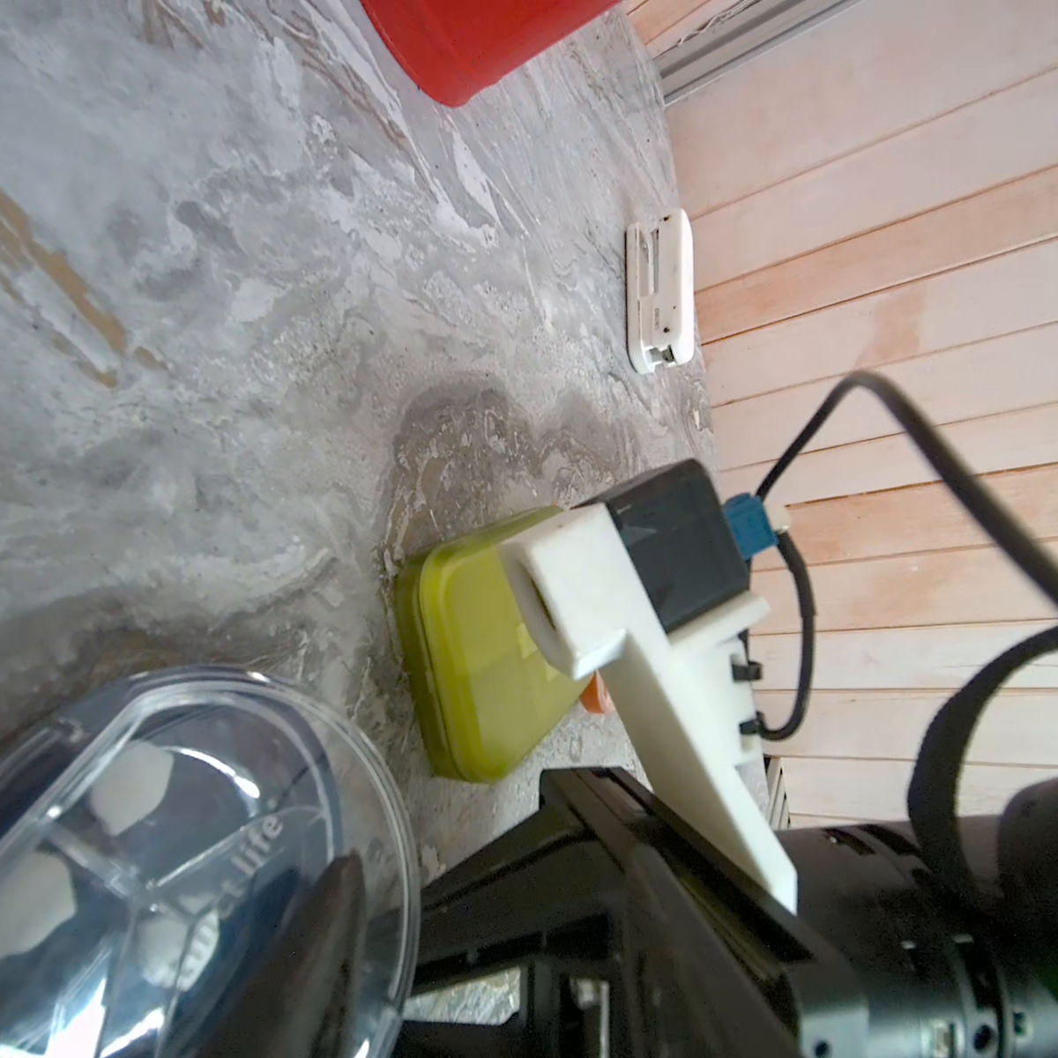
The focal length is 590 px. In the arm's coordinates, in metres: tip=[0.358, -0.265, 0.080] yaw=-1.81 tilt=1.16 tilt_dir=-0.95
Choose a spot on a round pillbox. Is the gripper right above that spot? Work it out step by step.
Round pillbox: pixel (138, 870)
Spot straight below the gripper: (303, 848)
Gap right in the picture ≈ -0.030 m
Gap up in the picture ≈ 0.000 m
Picture right, in the arm's axes = (cos(yaw), sin(yaw)) = (cos(-1.81), sin(-1.81)) = (-0.237, -0.972)
Picture up, in the arm's axes = (-sin(yaw), cos(yaw)) = (0.972, -0.237)
Move = gap right × picture right + gap up × picture up = -0.030 × (-0.237, -0.972) + 0.000 × (0.972, -0.237) = (0.007, 0.029) m
Goal = tip + move = (0.358, -0.265) + (0.007, 0.029) = (0.365, -0.236) m
Length of the move = √(0.007² + 0.029²) = 0.030 m
Lined up (within 0.02 m)? 0.030 ≥ 0.02, so no
